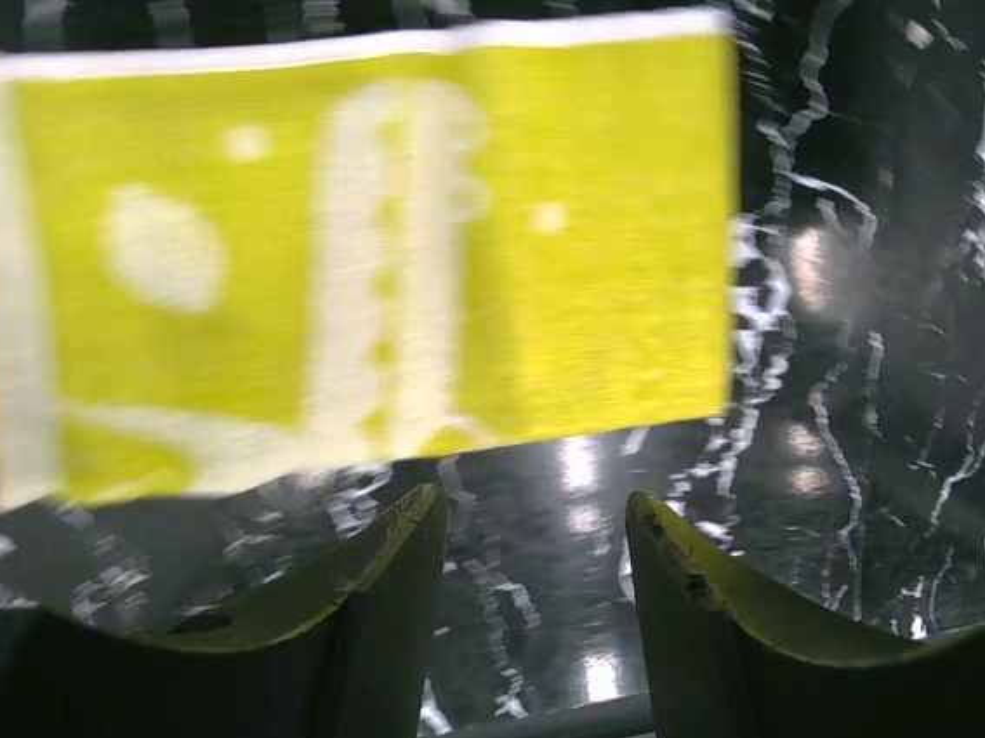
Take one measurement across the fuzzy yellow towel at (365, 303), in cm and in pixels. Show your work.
Real span ≈ 13.0 cm
Endpoints: (347, 38), (376, 459)
Span in the image = √((376 - 347)² + (459 - 38)²) = 422 px
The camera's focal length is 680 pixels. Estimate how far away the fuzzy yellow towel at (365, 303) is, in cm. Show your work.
Depth = focal length × real span / span in the image = 680 × 13.0 / 422 = 20.9 cm
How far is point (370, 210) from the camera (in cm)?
20.7
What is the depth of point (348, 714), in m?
0.08
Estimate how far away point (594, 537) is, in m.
0.28
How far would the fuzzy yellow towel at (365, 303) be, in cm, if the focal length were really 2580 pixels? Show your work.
Depth = focal length × real span / span in the image = 2580 × 13.0 / 422 = 79.5 cm
